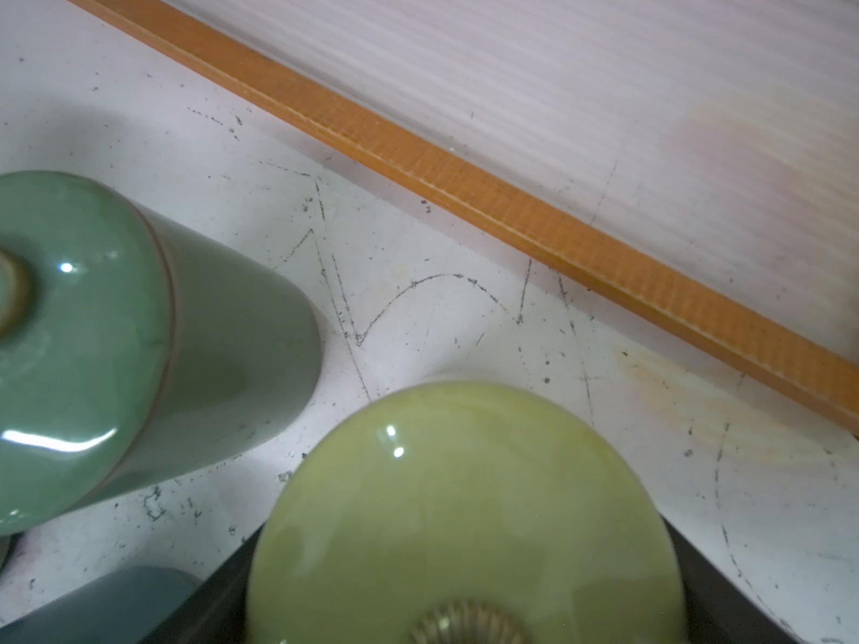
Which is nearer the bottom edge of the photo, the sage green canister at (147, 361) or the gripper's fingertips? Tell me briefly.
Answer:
The gripper's fingertips are closer to the bottom edge than the sage green canister at (147, 361).
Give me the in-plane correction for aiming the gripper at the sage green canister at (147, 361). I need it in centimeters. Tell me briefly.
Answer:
6.8 cm to the left and 4.4 cm up.
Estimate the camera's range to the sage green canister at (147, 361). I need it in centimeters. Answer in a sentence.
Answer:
It's 7.9 cm away.
